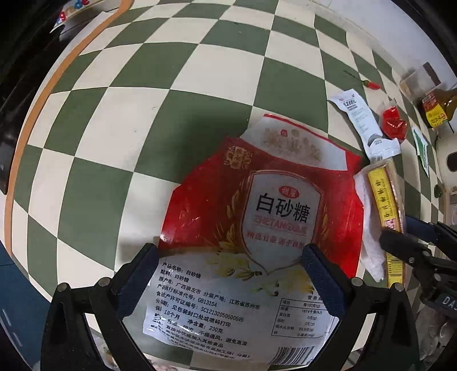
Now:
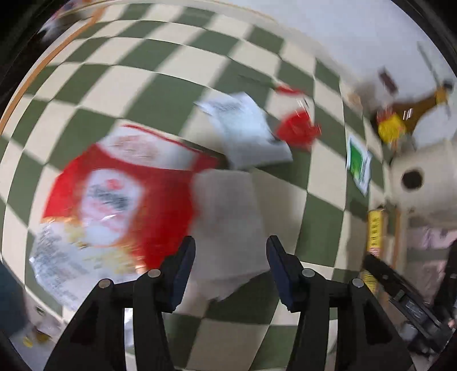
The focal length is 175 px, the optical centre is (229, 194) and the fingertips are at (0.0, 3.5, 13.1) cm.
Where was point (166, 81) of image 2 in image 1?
[285, 69]
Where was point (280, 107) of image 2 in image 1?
[375, 103]
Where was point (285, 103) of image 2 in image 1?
[376, 98]
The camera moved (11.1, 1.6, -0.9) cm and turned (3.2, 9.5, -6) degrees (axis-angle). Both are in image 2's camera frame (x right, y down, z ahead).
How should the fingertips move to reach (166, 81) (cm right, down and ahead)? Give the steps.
Same point in image 1: (285, 69)
Lens distortion: too large to triangulate
Depth ~ 15.0 cm
Right of the camera ~ -6.8 cm
Down from the camera ~ -12.2 cm
From the fingertips = (right, down, depth) - fingertips = (-6.8, -12.2, 15.0) - (0.0, 3.5, 13.1) = (-6.8, -15.7, 1.9) cm
If I closed now, would that point be between the fingertips? no
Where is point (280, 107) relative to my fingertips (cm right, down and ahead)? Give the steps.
Same point in image 1: (375, 103)
Lens distortion: too large to triangulate
Depth ~ 18.5 cm
Right of the camera ~ 6.1 cm
Down from the camera ~ -10.4 cm
From the fingertips = (right, down, depth) - fingertips = (6.1, -10.4, 18.5) - (0.0, 3.5, 13.1) = (6.1, -13.9, 5.4) cm
If I closed now, would that point be between the fingertips? no
